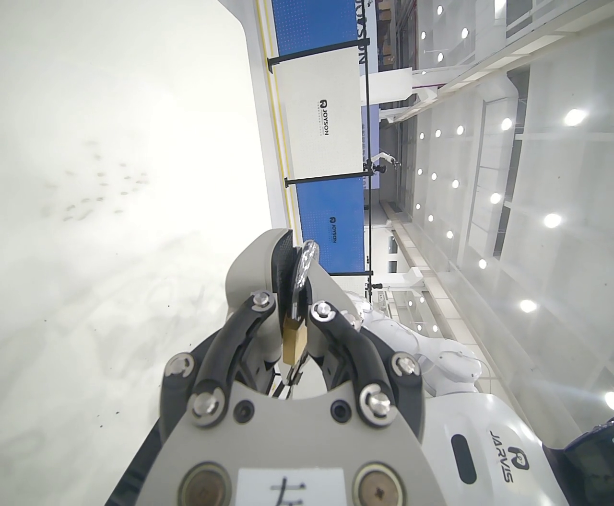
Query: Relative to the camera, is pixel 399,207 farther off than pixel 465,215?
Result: Yes
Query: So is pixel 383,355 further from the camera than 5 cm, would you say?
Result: Yes
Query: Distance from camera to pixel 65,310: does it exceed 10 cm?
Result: Yes
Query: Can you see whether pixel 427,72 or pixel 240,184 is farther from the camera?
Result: Pixel 427,72
